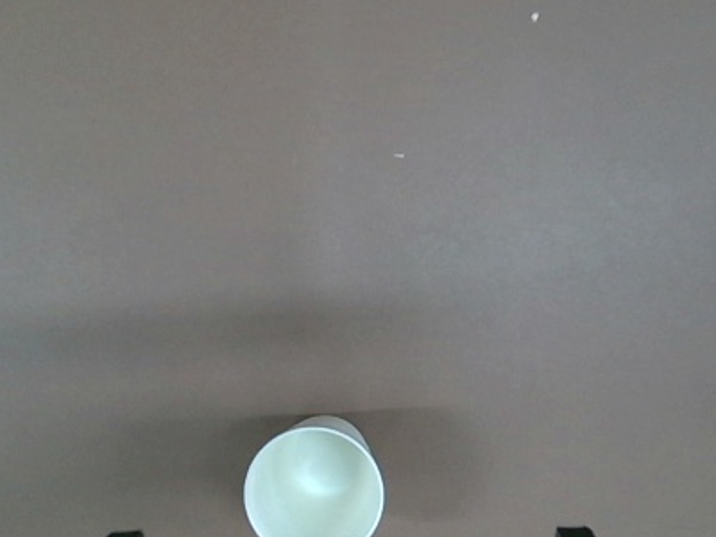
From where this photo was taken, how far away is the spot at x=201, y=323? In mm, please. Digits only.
468

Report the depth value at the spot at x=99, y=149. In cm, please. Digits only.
47.6

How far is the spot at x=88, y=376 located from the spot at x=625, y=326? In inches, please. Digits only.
14.2

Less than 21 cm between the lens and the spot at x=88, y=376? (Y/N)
N.

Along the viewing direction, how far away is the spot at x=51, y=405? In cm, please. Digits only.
47.6

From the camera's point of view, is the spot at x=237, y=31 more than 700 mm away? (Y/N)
N.

